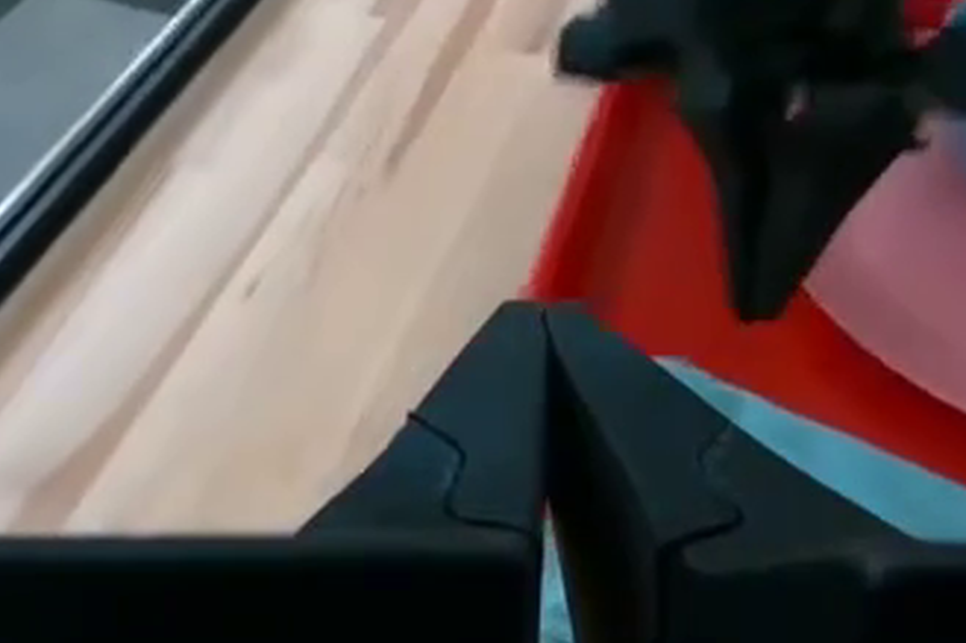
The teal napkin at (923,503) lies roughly 29.8 centimetres from the fingertips.
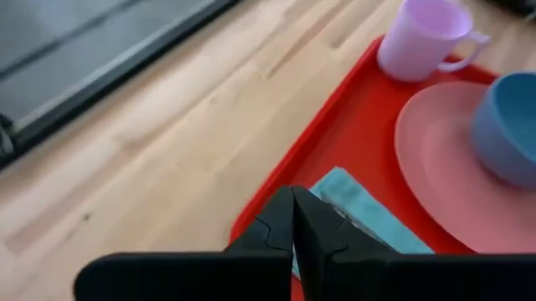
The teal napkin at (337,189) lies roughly 21.2 centimetres from the fingertips.
